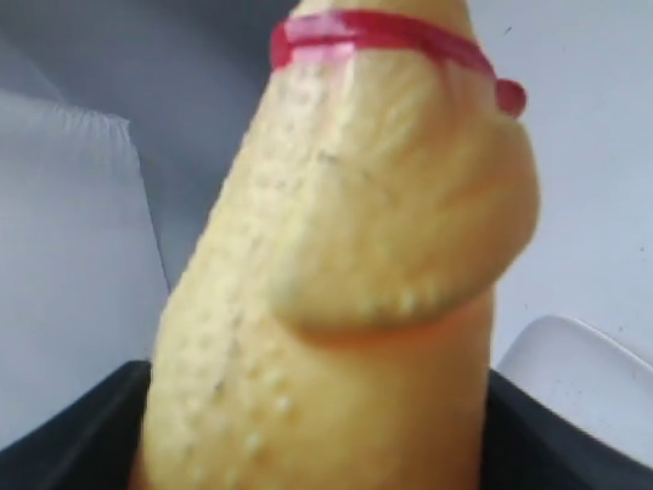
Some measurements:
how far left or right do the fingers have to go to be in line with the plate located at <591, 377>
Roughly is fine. The lateral move that lines the hand up with the plate located at <591, 377> is 0.17 m right.
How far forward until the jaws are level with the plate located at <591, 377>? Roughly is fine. In the gripper's forward direction, the gap from the tips to the plate located at <591, 377> measures 0.21 m.
